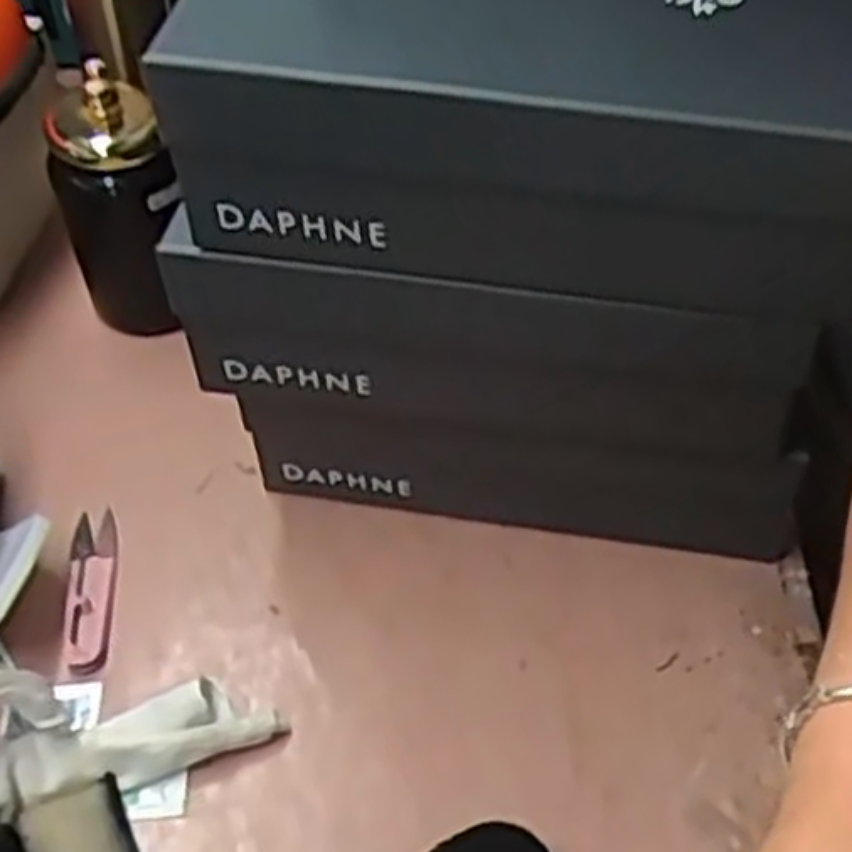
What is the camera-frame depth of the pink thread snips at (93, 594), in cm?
65.2
